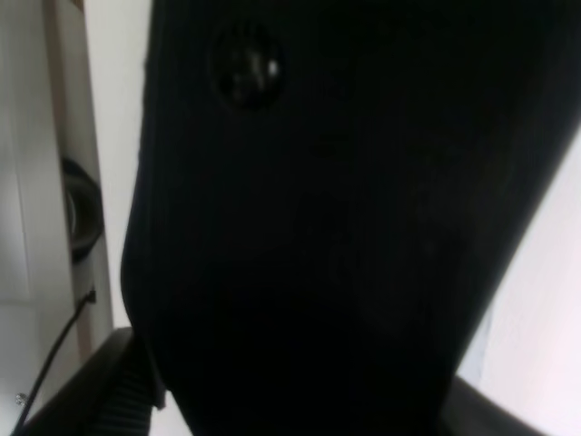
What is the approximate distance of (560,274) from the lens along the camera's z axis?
292 millimetres

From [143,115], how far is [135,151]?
0.02 m

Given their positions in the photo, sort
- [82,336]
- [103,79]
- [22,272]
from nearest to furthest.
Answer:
[103,79] < [22,272] < [82,336]

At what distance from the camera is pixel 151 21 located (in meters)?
0.27

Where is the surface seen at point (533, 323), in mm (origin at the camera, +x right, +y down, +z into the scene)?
(124, 49, 292)

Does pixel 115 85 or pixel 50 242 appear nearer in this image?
pixel 115 85

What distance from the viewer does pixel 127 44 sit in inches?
10.63

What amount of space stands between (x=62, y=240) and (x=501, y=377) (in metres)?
0.34

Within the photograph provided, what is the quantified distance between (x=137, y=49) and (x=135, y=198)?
0.07 m

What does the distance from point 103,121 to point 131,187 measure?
34mm

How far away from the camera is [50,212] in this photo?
17.33 inches

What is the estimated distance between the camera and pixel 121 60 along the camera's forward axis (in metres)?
0.27

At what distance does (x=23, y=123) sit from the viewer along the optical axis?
422 millimetres

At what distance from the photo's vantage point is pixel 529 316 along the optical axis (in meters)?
0.29

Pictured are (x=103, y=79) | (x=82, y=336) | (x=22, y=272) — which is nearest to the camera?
(x=103, y=79)

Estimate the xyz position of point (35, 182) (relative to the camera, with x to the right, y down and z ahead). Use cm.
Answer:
(-20.0, -3.7, 43.2)

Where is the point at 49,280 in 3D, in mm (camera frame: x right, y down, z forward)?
(-196, 40, 447)

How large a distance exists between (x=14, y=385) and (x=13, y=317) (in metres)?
0.05

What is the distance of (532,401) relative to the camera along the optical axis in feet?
0.97

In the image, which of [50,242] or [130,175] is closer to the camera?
[130,175]

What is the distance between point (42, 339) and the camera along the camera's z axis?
447 mm

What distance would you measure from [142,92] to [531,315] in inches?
8.95
